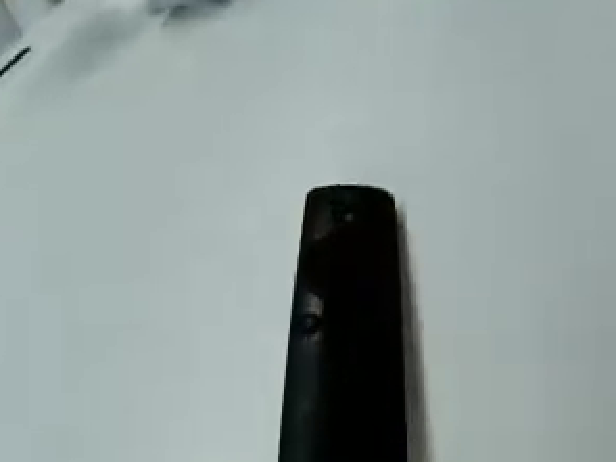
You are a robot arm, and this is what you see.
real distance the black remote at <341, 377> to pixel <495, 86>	0.191 metres
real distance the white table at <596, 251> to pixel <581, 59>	0.154 metres
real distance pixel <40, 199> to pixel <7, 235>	0.038 metres
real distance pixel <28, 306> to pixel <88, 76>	0.297 metres
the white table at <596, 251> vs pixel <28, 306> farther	Pixel <28, 306>
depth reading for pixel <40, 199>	0.288 metres
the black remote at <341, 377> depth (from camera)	0.119 metres
